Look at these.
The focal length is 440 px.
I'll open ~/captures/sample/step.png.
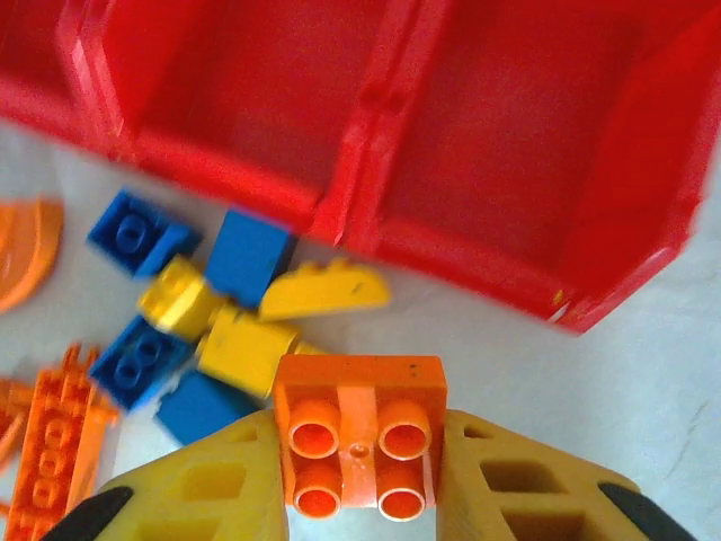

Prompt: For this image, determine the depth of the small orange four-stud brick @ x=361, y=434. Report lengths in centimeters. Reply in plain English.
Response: Looks like 8.1 centimeters.

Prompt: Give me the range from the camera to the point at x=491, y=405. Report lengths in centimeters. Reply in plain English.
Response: It's roughly 24.0 centimeters from the lens.

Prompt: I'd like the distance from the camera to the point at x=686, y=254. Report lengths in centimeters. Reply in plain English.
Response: Roughly 23.4 centimeters.

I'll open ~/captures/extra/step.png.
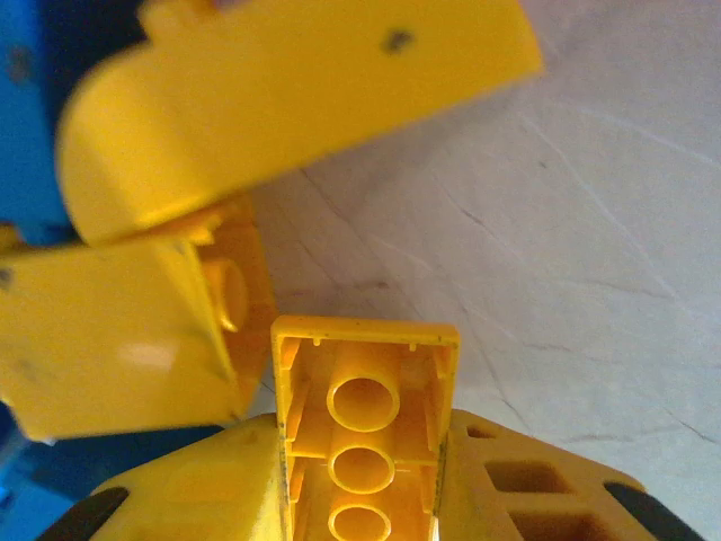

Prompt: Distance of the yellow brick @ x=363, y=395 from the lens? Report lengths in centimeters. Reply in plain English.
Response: Its depth is about 8.2 centimeters.

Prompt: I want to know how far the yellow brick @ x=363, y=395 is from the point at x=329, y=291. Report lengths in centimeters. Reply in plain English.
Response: About 2.5 centimeters, straight-line.

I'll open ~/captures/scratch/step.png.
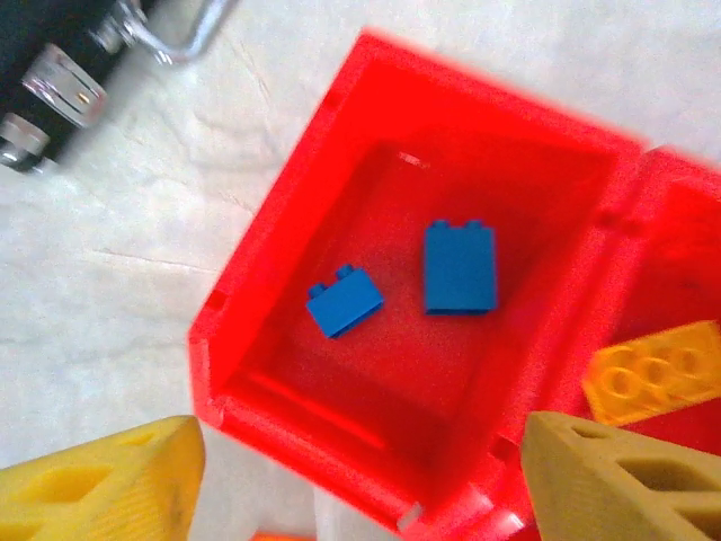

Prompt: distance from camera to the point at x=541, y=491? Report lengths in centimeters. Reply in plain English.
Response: 8.6 centimeters from the camera.

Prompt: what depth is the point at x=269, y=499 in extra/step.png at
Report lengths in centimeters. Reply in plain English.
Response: Somewhere near 6.3 centimeters.

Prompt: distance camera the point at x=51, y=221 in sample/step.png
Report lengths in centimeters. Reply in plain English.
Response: Around 24.5 centimeters.

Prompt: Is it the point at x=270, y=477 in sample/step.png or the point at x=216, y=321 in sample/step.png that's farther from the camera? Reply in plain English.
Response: the point at x=216, y=321 in sample/step.png

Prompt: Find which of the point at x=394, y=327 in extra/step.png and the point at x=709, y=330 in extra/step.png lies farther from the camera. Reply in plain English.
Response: The point at x=709, y=330 in extra/step.png is deeper.

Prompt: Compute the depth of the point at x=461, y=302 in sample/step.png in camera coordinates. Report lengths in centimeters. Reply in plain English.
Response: The depth is 24.1 centimeters.

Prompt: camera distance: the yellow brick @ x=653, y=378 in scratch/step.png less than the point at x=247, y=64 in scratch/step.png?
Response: Yep

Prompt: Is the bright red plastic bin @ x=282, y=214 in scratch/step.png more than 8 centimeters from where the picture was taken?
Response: Yep

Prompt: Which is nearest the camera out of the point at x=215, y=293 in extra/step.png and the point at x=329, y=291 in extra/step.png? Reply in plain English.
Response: Going with the point at x=215, y=293 in extra/step.png.

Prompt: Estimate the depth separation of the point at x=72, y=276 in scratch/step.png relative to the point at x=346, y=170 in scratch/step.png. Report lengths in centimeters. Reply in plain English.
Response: Around 4.0 centimeters deeper.

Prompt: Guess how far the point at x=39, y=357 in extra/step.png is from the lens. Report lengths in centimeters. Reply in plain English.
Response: I'd estimate 6.9 centimeters.

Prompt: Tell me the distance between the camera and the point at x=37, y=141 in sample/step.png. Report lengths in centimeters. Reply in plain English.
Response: Maybe 25.7 centimeters.

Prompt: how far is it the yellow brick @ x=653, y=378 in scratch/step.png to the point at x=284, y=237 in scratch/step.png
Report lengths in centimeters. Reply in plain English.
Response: Best guess: 17.5 centimeters.

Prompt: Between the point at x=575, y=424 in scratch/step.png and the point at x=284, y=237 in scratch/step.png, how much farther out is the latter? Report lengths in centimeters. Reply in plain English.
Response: 9.7 centimeters behind.

